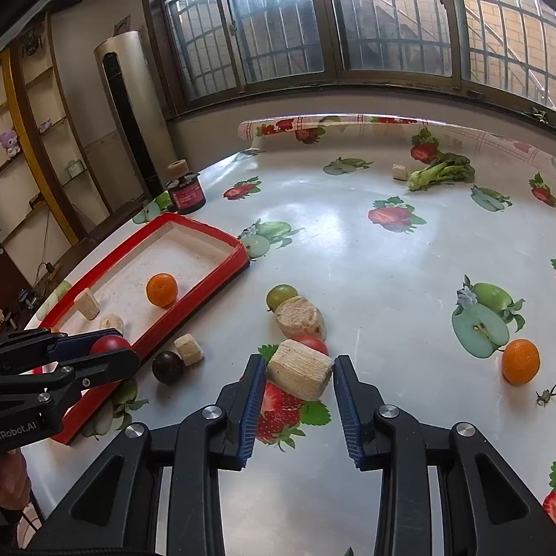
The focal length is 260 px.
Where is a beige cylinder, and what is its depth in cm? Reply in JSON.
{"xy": [300, 374], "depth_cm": 11.2}
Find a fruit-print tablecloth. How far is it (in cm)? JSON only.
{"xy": [376, 265], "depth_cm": 25.6}
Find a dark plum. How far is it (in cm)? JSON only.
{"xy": [168, 366], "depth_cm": 19.0}
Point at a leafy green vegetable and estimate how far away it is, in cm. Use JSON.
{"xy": [440, 173], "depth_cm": 34.9}
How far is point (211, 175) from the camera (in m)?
0.504
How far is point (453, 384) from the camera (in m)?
0.163
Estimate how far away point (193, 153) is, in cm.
177.6
